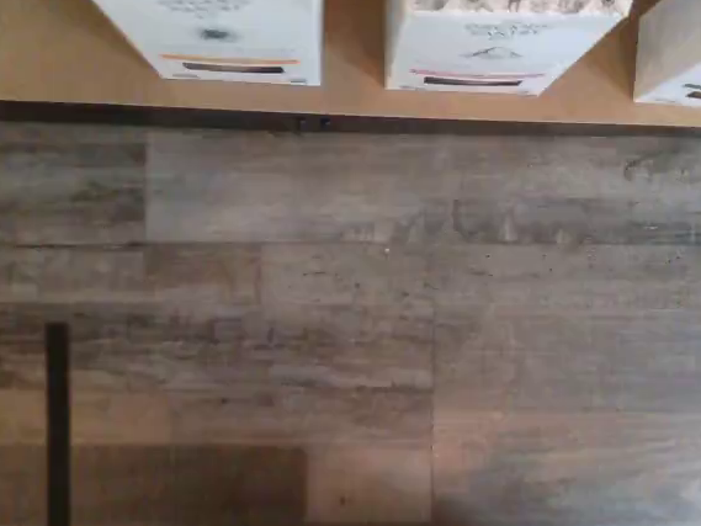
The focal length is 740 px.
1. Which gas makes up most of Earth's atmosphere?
Nitrogen
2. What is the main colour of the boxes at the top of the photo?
White
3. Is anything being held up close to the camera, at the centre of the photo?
No, only floor there
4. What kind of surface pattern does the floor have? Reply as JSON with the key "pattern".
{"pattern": "wood grain planks"}
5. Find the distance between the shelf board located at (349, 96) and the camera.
Looks like 577 mm.
